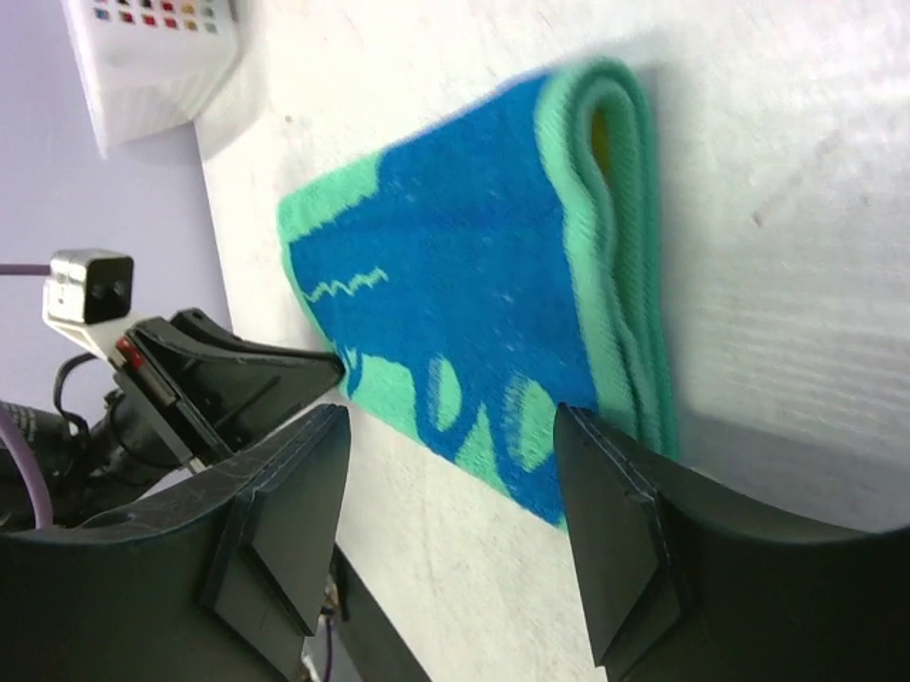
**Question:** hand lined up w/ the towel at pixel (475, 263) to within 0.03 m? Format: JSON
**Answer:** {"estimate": true}

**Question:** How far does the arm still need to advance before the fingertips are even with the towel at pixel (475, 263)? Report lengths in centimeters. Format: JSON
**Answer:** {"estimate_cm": 5.5}

